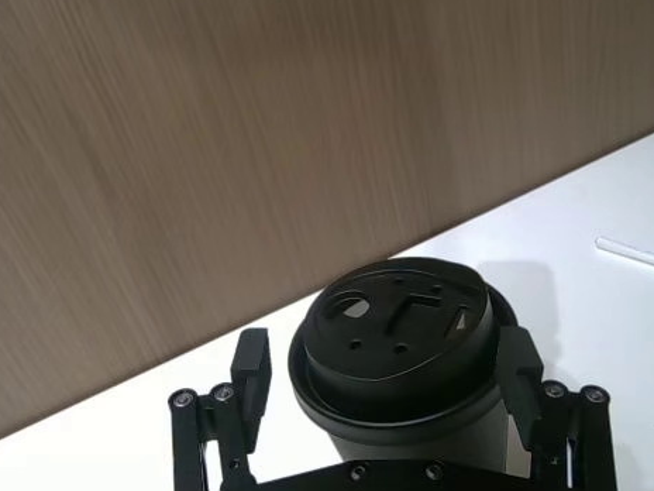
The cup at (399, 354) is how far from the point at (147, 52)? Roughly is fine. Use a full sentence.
As the crow flies, the point at (147, 52) to the cup at (399, 354) is 23 cm.
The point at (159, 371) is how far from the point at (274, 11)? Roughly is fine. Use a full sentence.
As the crow flies, the point at (274, 11) to the point at (159, 371) is 25 cm.
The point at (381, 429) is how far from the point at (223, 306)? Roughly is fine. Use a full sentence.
As the crow flies, the point at (223, 306) to the point at (381, 429) is 24 cm.
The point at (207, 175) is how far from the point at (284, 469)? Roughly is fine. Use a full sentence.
As the crow flies, the point at (284, 469) to the point at (207, 175) is 18 cm.
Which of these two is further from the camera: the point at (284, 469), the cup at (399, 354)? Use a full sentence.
Of the point at (284, 469) and the cup at (399, 354), the camera is farther from the point at (284, 469).
